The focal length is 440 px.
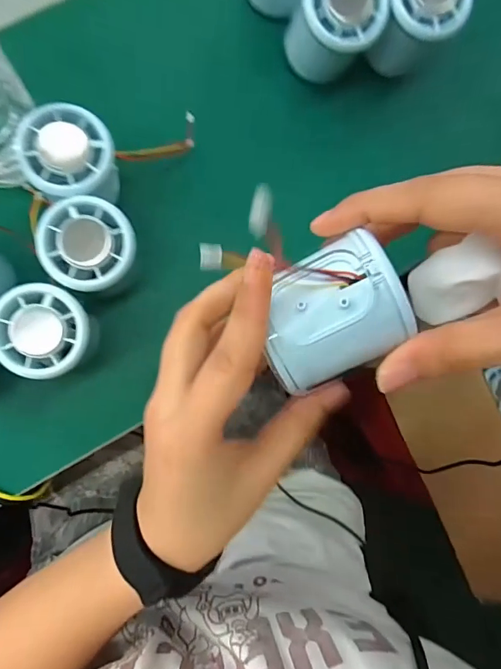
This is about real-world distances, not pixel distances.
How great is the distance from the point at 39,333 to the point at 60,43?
0.233 meters

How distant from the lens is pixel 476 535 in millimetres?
499

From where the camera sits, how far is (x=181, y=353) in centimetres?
19.4

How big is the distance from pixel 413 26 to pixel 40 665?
1.538 ft

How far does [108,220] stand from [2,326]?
0.090 metres

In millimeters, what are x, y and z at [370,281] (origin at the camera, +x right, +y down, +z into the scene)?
(45, -19, 169)

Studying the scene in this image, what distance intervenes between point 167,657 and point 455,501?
0.394m

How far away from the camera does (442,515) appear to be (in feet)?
1.716

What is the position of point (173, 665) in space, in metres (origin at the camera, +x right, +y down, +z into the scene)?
(-0.044, 0.186, 0.236)

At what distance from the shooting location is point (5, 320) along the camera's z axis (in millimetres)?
259

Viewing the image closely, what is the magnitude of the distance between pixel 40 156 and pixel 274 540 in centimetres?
35.4

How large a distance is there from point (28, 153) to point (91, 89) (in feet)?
0.441

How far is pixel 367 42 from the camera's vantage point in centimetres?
30.9

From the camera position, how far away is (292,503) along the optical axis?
452 mm

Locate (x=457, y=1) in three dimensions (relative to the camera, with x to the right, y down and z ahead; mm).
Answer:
(137, -220, 312)

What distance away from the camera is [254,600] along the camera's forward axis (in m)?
0.275

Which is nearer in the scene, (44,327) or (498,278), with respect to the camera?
(498,278)

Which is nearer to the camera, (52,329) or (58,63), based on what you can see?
(52,329)

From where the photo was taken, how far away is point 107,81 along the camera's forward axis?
0.373 metres

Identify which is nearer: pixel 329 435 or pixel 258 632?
pixel 258 632

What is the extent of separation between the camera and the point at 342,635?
9.29 inches

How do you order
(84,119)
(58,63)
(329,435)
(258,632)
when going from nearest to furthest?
(258,632) → (84,119) → (58,63) → (329,435)

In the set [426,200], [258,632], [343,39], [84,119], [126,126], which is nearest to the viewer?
[426,200]
